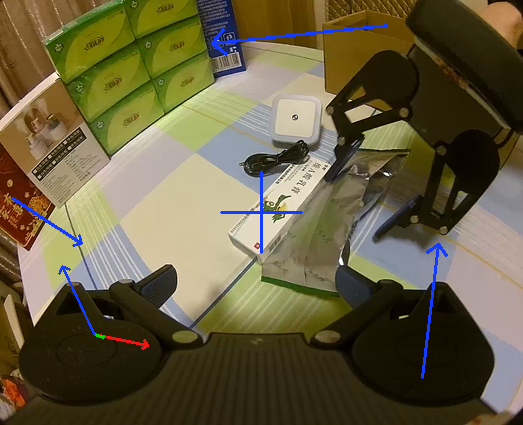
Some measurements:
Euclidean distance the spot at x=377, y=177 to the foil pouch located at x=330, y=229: 7.9cm
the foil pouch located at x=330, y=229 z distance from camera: 18.1cm
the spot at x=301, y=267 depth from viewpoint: 18.3cm
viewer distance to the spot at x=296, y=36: 77.9cm
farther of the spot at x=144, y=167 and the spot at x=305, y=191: the spot at x=144, y=167
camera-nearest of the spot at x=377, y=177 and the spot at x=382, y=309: the spot at x=382, y=309
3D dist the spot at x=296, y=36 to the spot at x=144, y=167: 82.4cm
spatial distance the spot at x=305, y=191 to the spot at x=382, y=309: 17.0cm
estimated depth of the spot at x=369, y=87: 16.0cm
